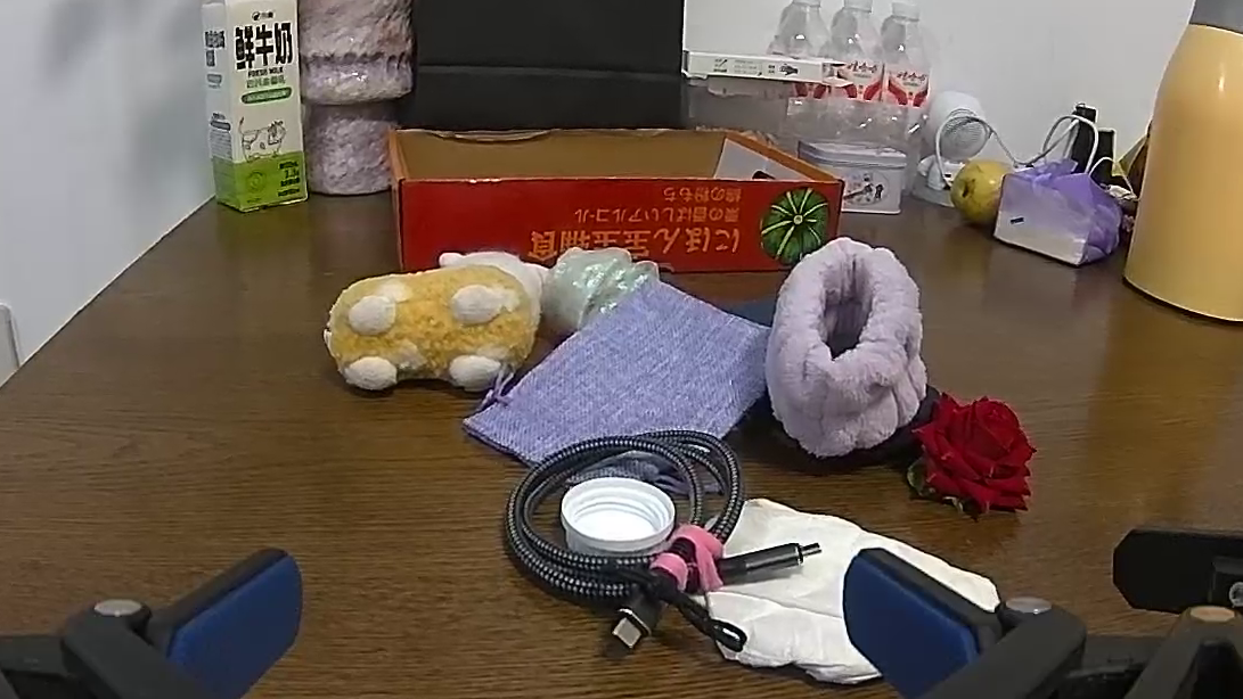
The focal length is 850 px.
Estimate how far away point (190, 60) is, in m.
0.84
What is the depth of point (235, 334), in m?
0.49
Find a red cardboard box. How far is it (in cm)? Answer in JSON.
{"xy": [694, 202], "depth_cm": 58.6}
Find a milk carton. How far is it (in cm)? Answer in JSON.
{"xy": [251, 22], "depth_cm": 68.8}
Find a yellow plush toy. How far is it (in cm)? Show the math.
Pixel: (466, 320)
Opposite edges: (328, 320), (538, 323)
Span in the image = √((538 - 328)² + (323 - 320)²) = 210 px
Actual span ≈ 10.2 cm
Depth = focal length · actual span / span in the image = 850 · 10.2 / 210 = 41.3 cm
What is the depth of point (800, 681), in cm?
24.5
